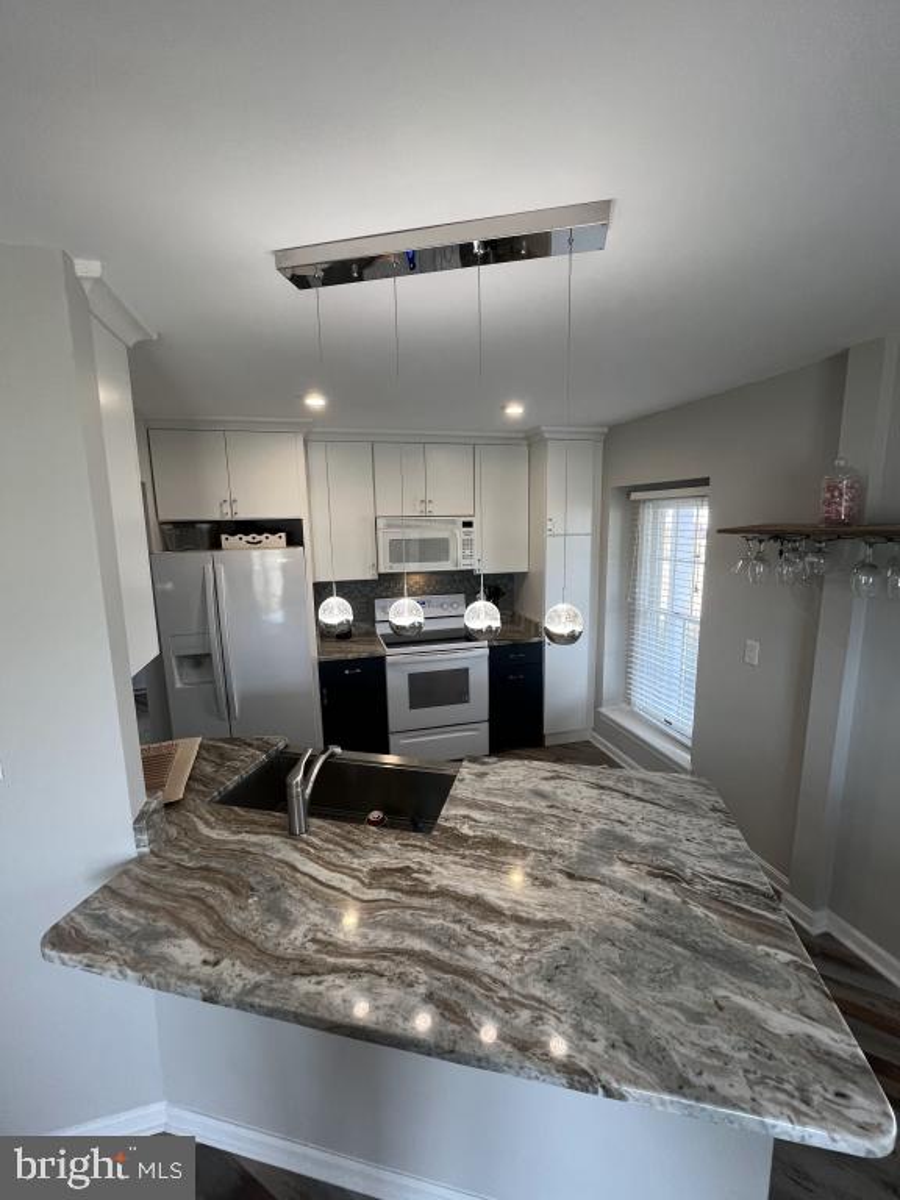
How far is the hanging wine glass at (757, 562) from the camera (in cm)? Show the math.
Edges: (755, 539), (758, 581)
Physical size: about 18.9 cm
Apparent size = sqrt((758 - 755)^2 + (581 - 539)^2) = 42 px
Focal length: about 500 px
Distance from the camera = focal length * physical size / apparent size = 500 * 18.9 / 42 = 225.0 cm
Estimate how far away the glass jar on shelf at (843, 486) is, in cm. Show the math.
Edges: (841, 457), (836, 525)
Physical size: about 25.8 cm
Apparent size = sqrt((841 - 836)^2 + (525 - 457)^2) = 68 px
Distance from the camera = focal length * physical size / apparent size = 500 * 25.8 / 68 = 189.7 cm
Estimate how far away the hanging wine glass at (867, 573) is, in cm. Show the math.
Edges: (866, 542), (866, 597)
Physical size: about 19.9 cm
Apparent size = 597 - 542 = 55 px
Distance from the camera = focal length * physical size / apparent size = 500 * 19.9 / 55 = 180.9 cm
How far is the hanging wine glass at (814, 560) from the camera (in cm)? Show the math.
Edges: (814, 542), (814, 578)
Physical size: about 14.7 cm
Apparent size = 578 - 542 = 36 px
Distance from the camera = focal length * physical size / apparent size = 500 * 14.7 / 36 = 204.2 cm
